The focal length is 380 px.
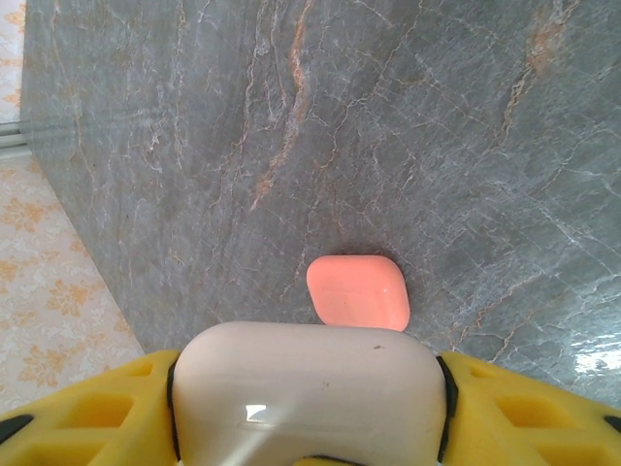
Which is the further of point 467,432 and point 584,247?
point 584,247

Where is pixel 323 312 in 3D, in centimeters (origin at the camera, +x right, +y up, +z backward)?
(0.5, -4.7, -21.9)

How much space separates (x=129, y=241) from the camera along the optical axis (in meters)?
0.41

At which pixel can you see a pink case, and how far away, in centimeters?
[357,291], 19.7 centimeters

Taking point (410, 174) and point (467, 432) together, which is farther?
point (410, 174)

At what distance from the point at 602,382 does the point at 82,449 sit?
184mm

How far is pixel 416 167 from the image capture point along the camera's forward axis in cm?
17.4

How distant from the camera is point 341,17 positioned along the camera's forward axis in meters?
0.17

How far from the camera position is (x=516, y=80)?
138mm

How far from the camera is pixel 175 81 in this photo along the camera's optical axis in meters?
0.27

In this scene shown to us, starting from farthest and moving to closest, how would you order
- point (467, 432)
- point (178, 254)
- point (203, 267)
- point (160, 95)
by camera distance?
point (178, 254) > point (203, 267) > point (160, 95) > point (467, 432)

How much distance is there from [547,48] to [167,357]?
15.3 cm

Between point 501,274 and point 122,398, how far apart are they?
6.01 inches

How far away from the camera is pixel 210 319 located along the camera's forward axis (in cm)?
35.5

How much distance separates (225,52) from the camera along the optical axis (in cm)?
22.6

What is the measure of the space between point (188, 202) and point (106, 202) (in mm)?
168

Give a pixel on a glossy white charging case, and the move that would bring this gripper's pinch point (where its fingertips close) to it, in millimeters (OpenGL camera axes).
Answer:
(306, 393), offset (-2, 3, 19)

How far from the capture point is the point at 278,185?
0.775ft

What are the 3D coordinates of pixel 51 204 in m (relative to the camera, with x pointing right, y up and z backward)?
(-0.410, 0.040, -0.587)
